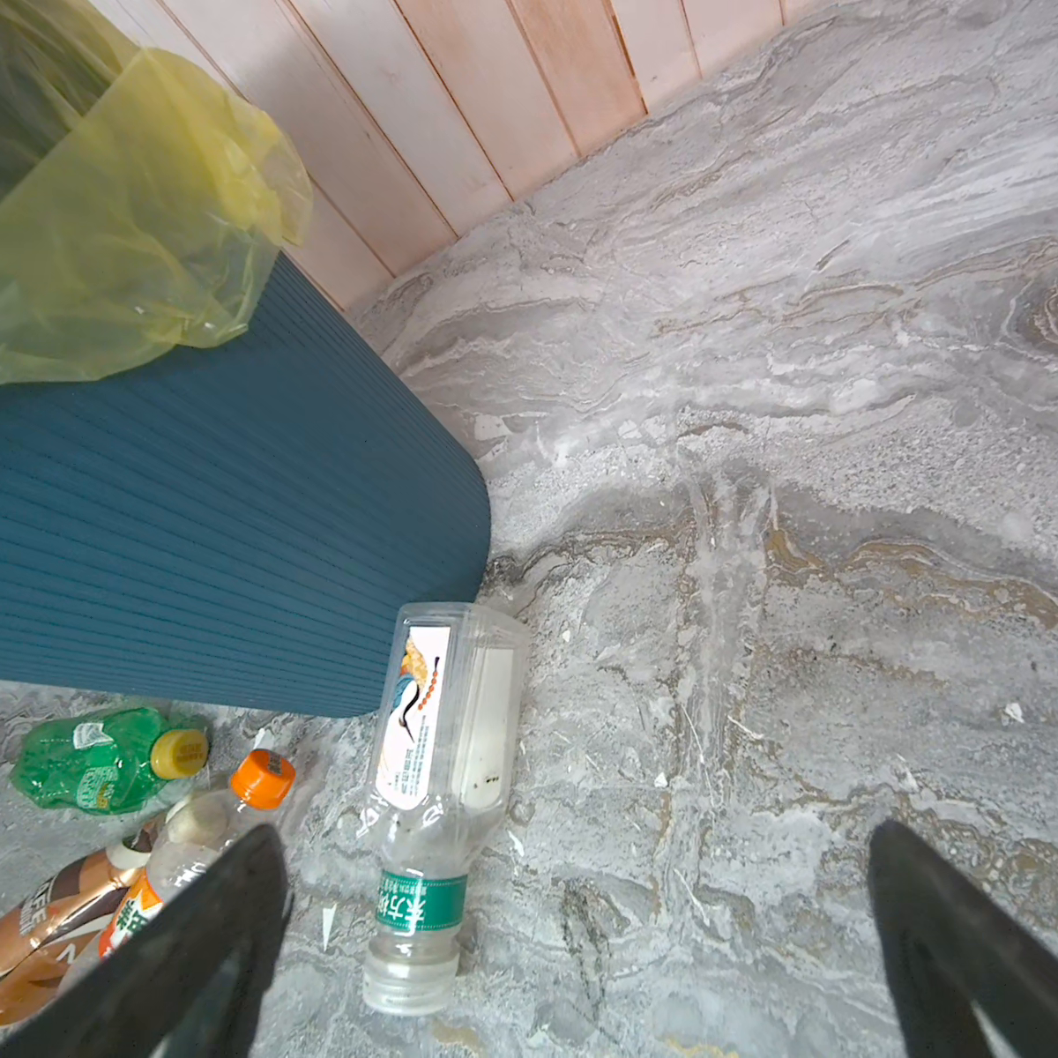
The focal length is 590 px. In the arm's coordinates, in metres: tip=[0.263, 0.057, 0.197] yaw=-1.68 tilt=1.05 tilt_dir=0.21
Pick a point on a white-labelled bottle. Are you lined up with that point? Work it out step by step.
White-labelled bottle: pixel (442, 765)
Going straight down, the gripper lands at: (786, 860)
Gap right in the picture ≈ -0.133 m
Gap up in the picture ≈ 0.037 m
Picture right, in the arm's axes = (cos(yaw), sin(yaw)) = (cos(-1.68), sin(-1.68)) = (-0.109, -0.994)
Picture up, in the arm's axes = (-sin(yaw), cos(yaw)) = (0.994, -0.109)
Move = gap right × picture right + gap up × picture up = -0.133 × (-0.109, -0.994) + 0.037 × (0.994, -0.109) = (0.051, 0.128) m
New position = tip + move = (0.263, 0.057) + (0.051, 0.128) = (0.314, 0.185) m
Length of the move = √(0.051² + 0.128²) = 0.138 m
Lined up (within 0.02 m)? 0.138 ≥ 0.02, so no
